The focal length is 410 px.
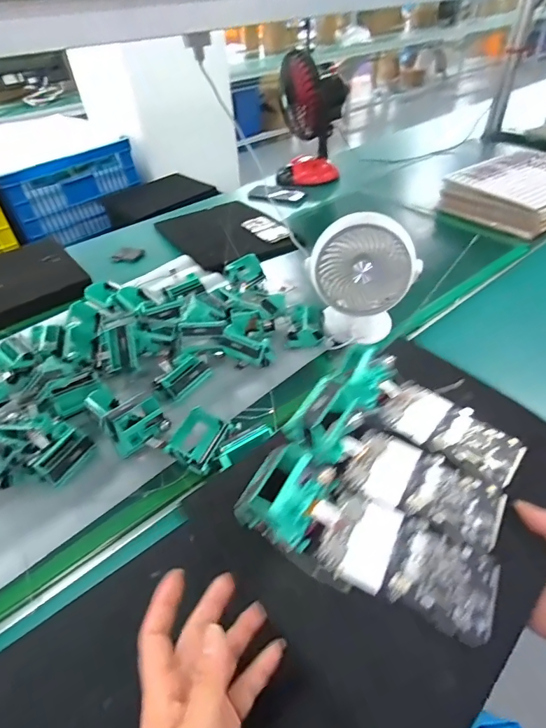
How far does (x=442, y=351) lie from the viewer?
127.8cm

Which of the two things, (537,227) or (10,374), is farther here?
(537,227)

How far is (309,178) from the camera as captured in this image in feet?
4.23

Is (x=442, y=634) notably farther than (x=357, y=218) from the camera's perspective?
No

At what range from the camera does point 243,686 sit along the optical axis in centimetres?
29.0

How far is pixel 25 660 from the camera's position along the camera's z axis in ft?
1.22

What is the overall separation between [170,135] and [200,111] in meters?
0.16

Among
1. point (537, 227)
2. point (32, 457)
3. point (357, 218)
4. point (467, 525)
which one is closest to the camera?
point (467, 525)

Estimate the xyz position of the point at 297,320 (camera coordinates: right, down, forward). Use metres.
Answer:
(0.039, -0.071, 0.670)

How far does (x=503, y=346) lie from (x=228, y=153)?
4.580ft

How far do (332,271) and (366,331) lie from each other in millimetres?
120

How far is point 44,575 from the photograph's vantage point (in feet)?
1.42

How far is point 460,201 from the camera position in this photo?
3.338 ft

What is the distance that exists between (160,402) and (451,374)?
0.38 meters

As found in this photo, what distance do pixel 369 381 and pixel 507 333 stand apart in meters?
0.90

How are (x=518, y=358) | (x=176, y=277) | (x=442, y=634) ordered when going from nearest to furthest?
(x=442, y=634), (x=176, y=277), (x=518, y=358)

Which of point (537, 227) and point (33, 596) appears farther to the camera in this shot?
point (537, 227)

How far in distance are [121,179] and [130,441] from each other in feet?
4.64

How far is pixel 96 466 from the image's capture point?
50.6cm

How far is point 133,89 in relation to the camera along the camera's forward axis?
1455 millimetres

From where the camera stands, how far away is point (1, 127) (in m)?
1.82

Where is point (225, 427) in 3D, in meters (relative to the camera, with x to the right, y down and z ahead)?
(-0.059, 0.079, 0.518)

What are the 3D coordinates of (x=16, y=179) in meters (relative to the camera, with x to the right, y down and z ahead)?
(-0.844, -0.606, 1.358)
